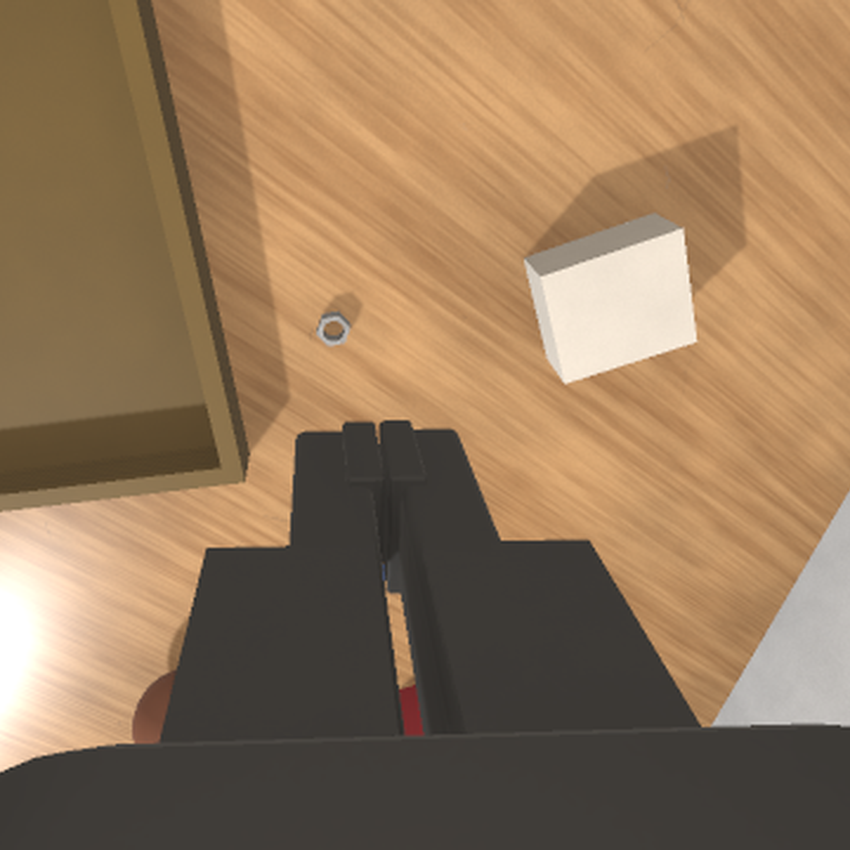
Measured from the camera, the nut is two hundred thirty-six millimetres away.
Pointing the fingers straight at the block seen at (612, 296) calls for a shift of seventy-six millimetres to the right and twelve millimetres up.
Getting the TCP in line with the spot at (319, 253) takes ten millimetres to the left and twenty-one millimetres up.
